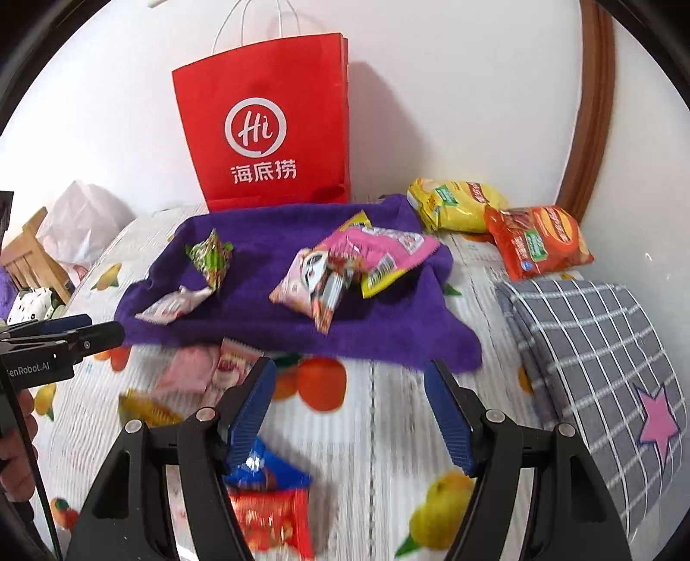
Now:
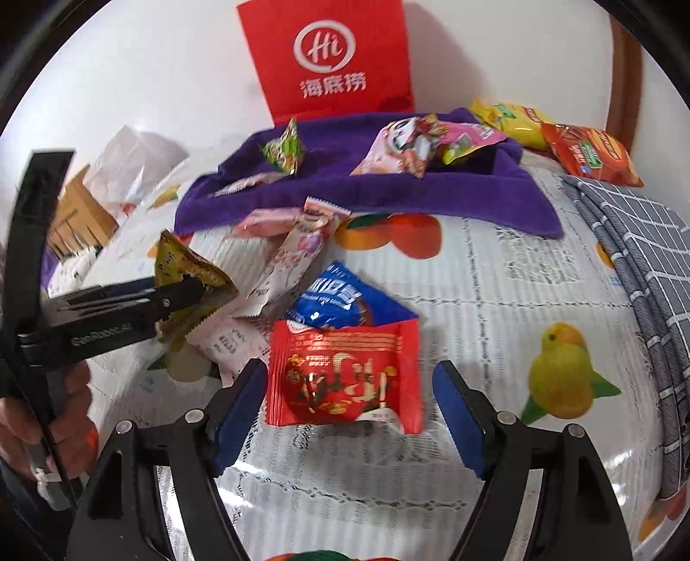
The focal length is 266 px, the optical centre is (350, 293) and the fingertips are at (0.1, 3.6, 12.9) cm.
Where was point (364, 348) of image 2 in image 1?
[266, 511]
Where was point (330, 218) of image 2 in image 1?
[242, 372]
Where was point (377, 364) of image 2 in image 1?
[276, 521]
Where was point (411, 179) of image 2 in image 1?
[317, 334]
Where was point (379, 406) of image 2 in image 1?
[282, 544]
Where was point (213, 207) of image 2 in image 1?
[143, 330]
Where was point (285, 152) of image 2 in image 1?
[208, 267]
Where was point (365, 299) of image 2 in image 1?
[268, 467]
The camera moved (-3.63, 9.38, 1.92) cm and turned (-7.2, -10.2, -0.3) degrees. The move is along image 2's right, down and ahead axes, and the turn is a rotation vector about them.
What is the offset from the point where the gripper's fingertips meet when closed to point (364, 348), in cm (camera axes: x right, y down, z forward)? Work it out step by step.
Match in image 1: (266, 511)
Lens distortion: too large to triangulate
Depth by eye: about 12.2 cm
Right of the camera = (x - centre x) * depth / focal length = (364 - 350) * 12.2 / 266 = 0.6 cm
Down from the camera = (y - centre y) * depth / focal length = (348 - 293) * 12.2 / 266 = 2.5 cm
From the fingertips = (right, down, depth) - fingertips = (0.6, 2.5, 12.2) - (0.1, 3.6, 12.9) = (0.5, -1.1, -0.7) cm
Between the fingers? maybe
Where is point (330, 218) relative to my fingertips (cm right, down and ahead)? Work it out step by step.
Match in image 1: (242, 372)
Lens distortion: too large to triangulate
Depth by eye: about 19.6 cm
Right of the camera: about -1.5 cm
Down from the camera: about -5.7 cm
From the fingertips = (right, down, depth) - fingertips = (-1.5, -5.7, 19.6) - (0.1, 3.6, 12.9) = (-1.6, -9.3, 6.7) cm
Between the fingers? no
